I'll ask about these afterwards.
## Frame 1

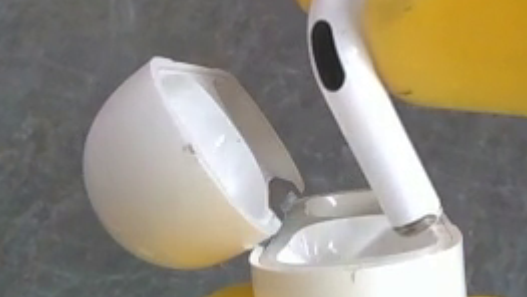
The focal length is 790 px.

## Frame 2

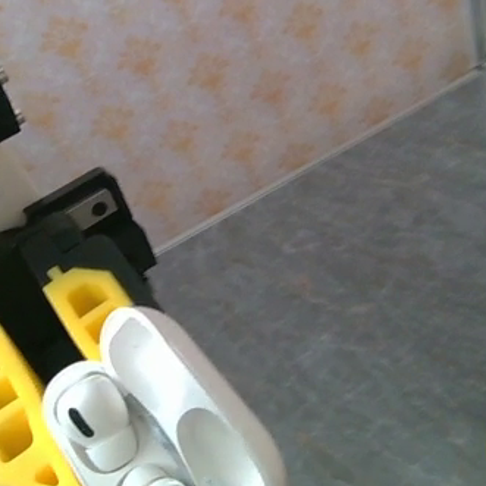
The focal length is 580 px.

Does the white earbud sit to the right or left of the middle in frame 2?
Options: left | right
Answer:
left
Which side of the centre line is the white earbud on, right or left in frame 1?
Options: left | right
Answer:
right
